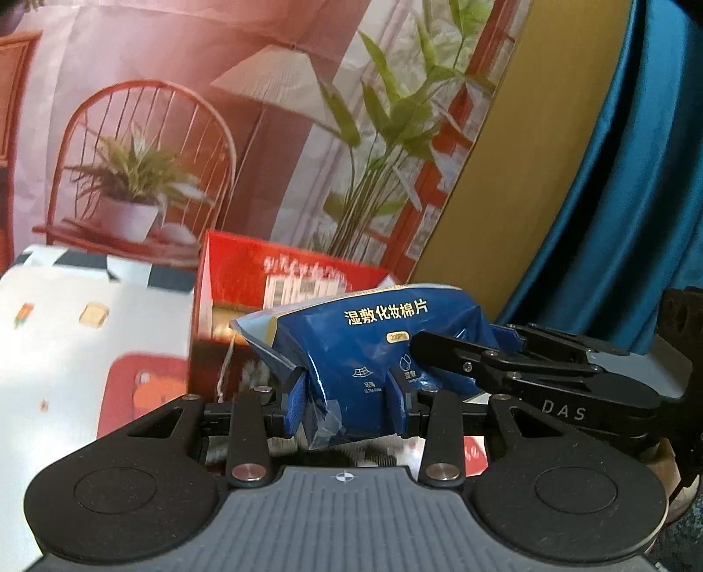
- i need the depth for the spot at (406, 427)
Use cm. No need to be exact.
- 10 cm
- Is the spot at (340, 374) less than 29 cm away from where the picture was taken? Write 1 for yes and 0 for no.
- 1
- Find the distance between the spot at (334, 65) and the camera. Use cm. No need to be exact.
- 50 cm
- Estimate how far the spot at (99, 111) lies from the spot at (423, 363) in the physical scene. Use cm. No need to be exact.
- 66 cm
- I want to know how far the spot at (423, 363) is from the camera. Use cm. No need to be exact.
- 16 cm
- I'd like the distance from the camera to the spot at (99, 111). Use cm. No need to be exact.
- 40 cm
